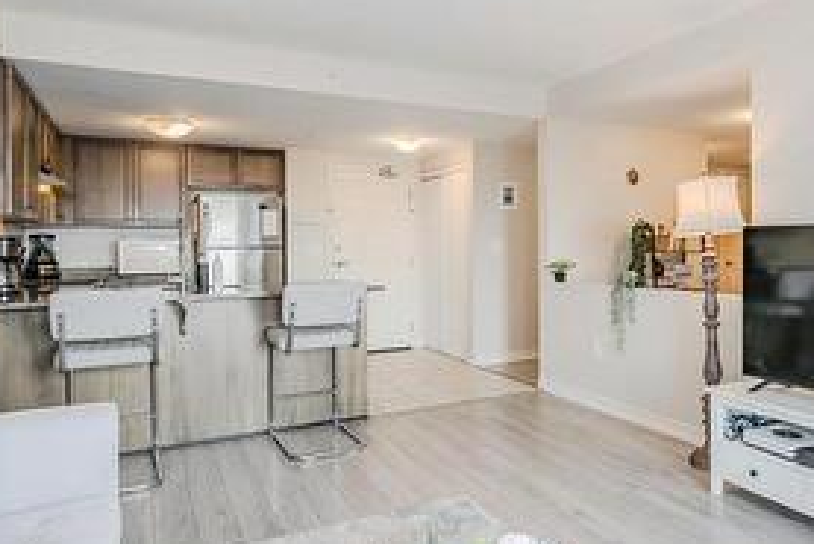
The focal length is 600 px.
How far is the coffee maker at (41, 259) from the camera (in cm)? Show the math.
Edge pixels: (44, 234), (40, 292)
Actual span ≈ 43.5 cm
Span in pixels = √((44 - 40)² + (292 - 234)²) = 58 px
Depth = focal length · actual span / span in pixels = 600 · 43.5 / 58 = 450.0 cm
